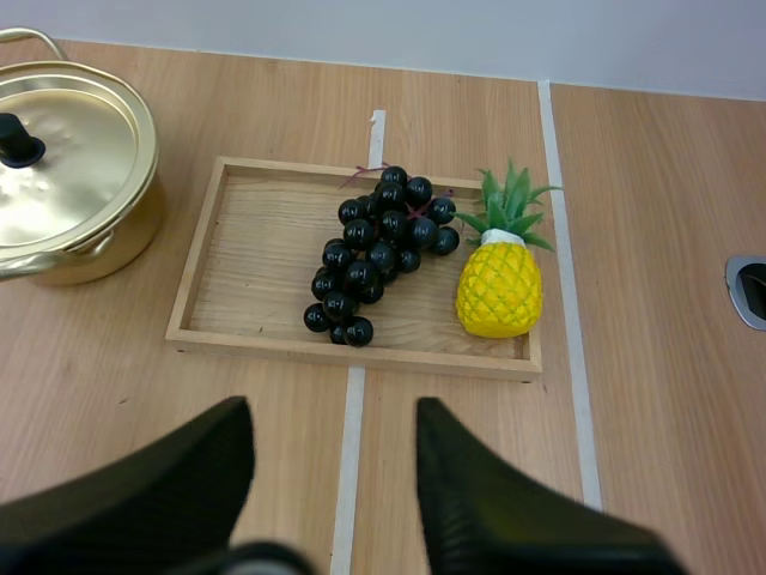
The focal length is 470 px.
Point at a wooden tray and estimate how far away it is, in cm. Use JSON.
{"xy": [269, 212], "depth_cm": 37.8}
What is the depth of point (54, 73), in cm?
33.8
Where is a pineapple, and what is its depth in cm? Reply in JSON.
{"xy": [498, 304], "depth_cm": 29.6}
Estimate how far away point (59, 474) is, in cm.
29.8
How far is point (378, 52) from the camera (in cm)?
45.1
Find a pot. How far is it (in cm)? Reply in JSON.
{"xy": [80, 192], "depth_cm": 30.3}
